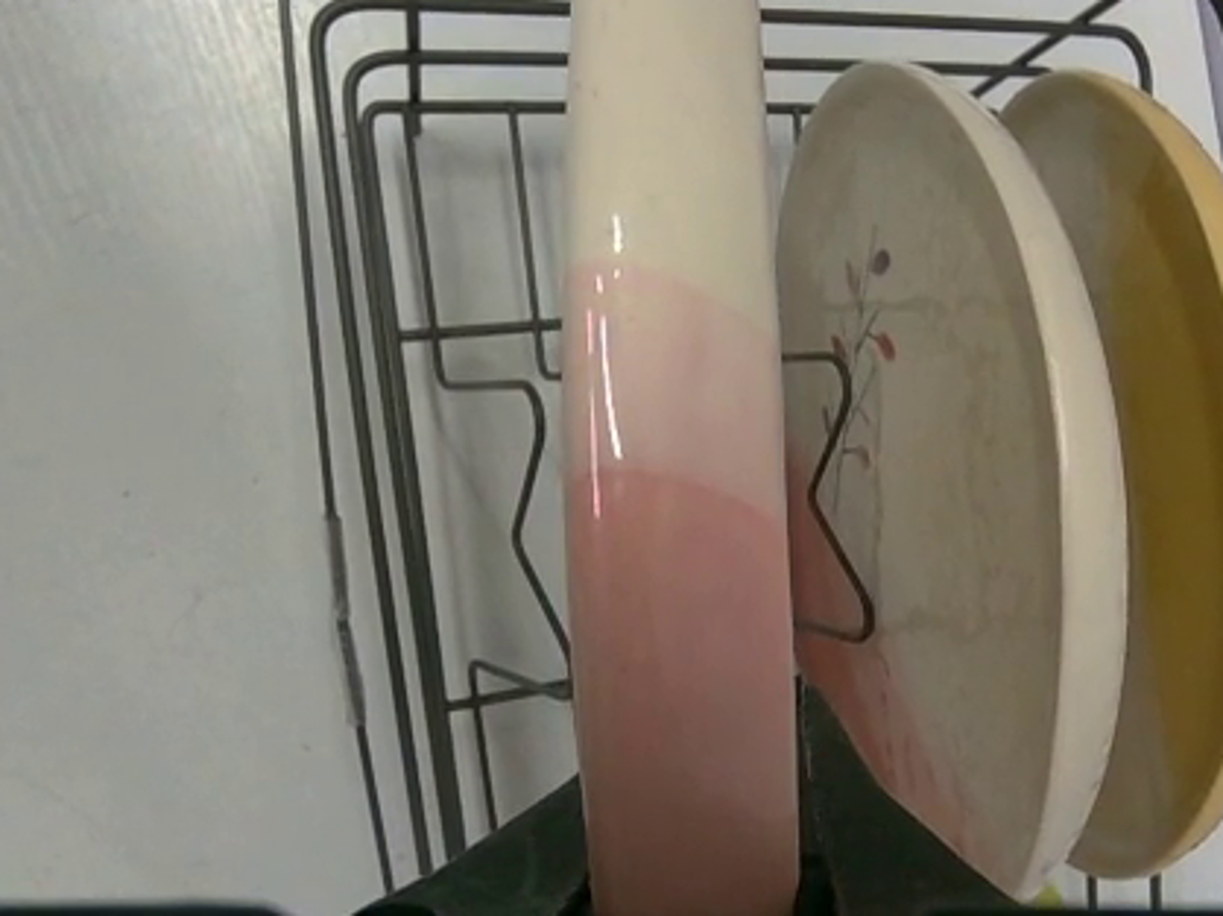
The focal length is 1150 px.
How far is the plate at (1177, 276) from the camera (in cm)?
24.8
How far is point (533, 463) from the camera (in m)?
0.362
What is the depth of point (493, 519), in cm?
36.2
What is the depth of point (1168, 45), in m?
0.438
